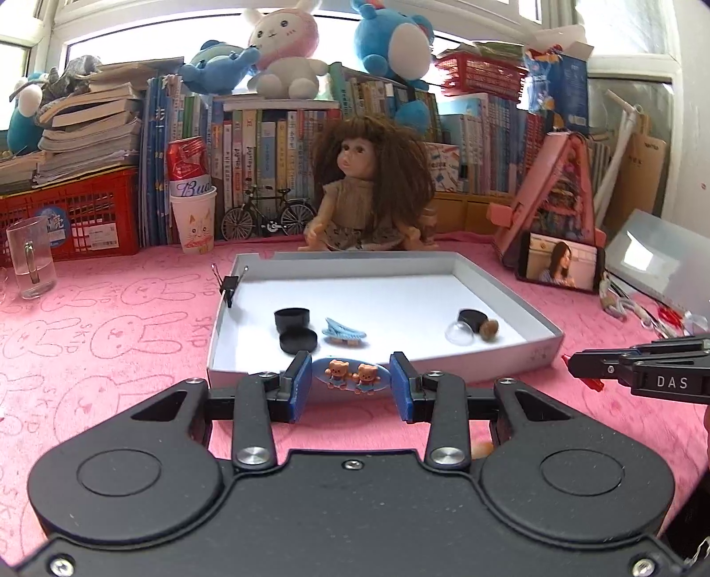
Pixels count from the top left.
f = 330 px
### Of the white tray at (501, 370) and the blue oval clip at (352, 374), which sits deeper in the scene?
the white tray

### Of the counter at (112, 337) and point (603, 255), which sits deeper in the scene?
point (603, 255)

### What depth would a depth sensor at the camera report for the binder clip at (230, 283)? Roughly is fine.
31 cm

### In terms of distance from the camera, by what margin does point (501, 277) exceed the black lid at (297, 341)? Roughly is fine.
20 cm

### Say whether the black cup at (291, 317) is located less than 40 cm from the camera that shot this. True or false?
true

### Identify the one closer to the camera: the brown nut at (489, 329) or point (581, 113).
the brown nut at (489, 329)

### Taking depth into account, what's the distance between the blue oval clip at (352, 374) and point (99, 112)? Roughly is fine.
56 cm

